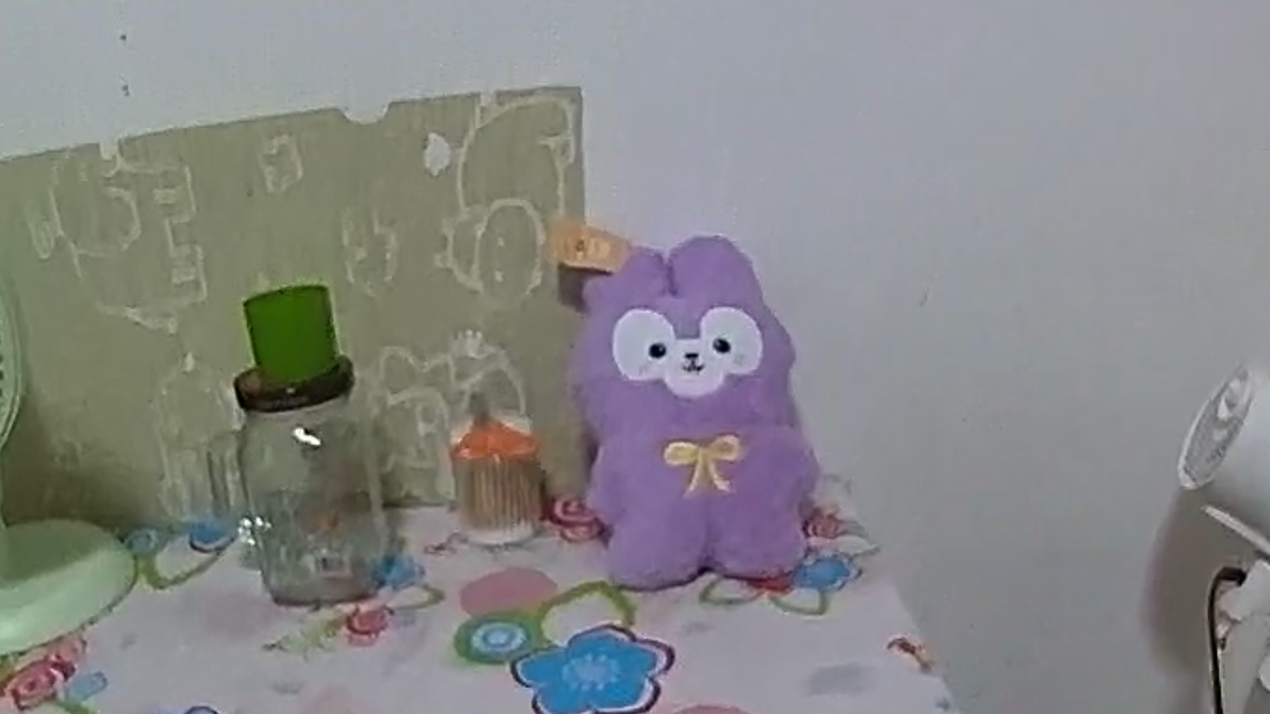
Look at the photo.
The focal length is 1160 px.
Seen from the camera, does reaching the green lid from its right put the hand between the purple plush and the green lid?
Answer:
yes
Which direction, right or left, is a sideways-moving arm going if it passes over the purple plush before the green lid?
Answer:
left
